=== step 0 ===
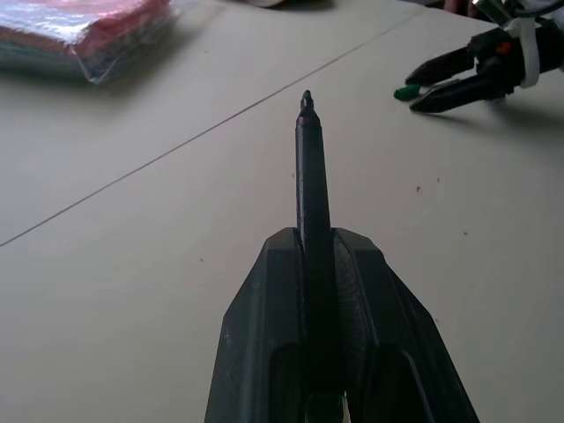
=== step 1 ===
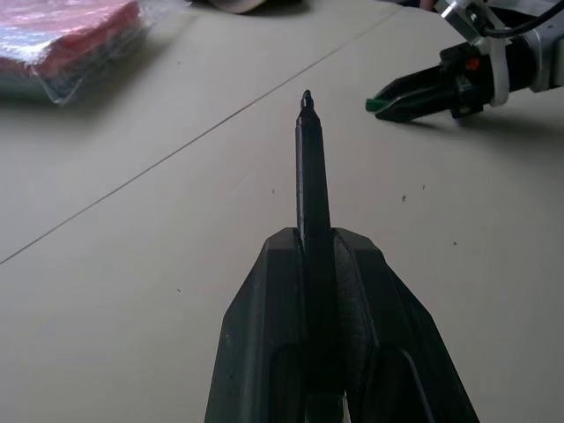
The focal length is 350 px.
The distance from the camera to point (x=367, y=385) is 6.1 cm.
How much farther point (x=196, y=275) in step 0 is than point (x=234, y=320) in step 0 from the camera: 12.8 cm.
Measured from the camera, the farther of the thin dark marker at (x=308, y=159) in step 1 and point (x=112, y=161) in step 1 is point (x=112, y=161) in step 1.
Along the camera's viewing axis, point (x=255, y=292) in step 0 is 7.1 cm out.
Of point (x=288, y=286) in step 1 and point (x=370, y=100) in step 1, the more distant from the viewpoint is point (x=370, y=100) in step 1.
